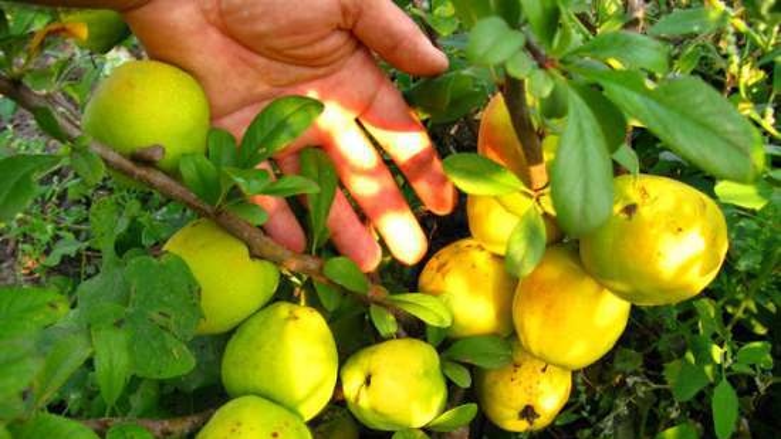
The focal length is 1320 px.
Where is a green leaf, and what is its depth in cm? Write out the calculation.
Pixel: (689, 121)
Edge pixels: (580, 70), (763, 164)
Size in pixels = sqrt((763 - 580)**2 + (164 - 70)**2) = 206 px
Real size ~ 7.2 cm
Depth = focal length * real size / size in pixels = 1320 * 7.2 / 206 = 46.1 cm
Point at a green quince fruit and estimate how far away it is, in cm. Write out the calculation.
Pixel: (283, 358)
Edge pixels: (227, 343), (335, 374)
Size in pixels = sqrt((335 - 227)**2 + (374 - 343)**2) = 112 px
Real size ~ 4.9 cm
Depth = focal length * real size / size in pixels = 1320 * 4.9 / 112 = 57.8 cm
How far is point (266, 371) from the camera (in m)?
0.577
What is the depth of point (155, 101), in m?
0.566
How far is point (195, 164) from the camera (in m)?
0.555
